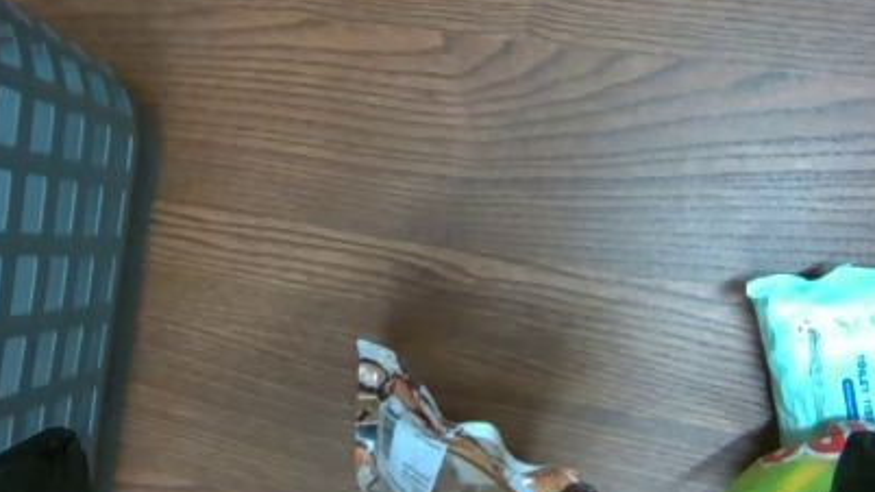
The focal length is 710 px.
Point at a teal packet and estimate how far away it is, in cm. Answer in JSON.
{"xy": [845, 321], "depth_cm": 32.4}
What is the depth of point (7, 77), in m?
0.28
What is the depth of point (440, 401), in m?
0.39
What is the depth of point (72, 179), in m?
0.33
